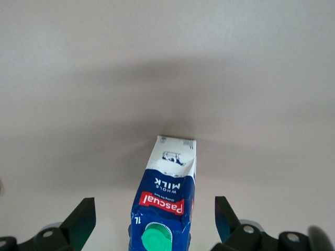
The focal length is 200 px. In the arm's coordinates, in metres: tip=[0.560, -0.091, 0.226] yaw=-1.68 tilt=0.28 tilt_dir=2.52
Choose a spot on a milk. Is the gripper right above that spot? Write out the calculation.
Milk: at (167, 194)
Where the gripper would land: (178, 115)
Offset right in the picture ≈ -0.001 m
Offset up in the picture ≈ -0.058 m
Picture right, in the arm's axes = (cos(yaw), sin(yaw)) = (cos(-1.68), sin(-1.68)) = (-0.109, -0.994)
Picture up, in the arm's axes = (-sin(yaw), cos(yaw)) = (0.994, -0.109)
Move = offset right × picture right + offset up × picture up = -0.001 × (-0.109, -0.994) + (-0.058) × (0.994, -0.109) = (-0.058, 0.007) m
New position = tip + move = (0.560, -0.091) + (-0.058, 0.007) = (0.502, -0.084) m
Distance to move = √((-0.058)² + 0.007²) = 0.058 m
Lined up (within 0.02 m)? 0.058 ≥ 0.02, so no
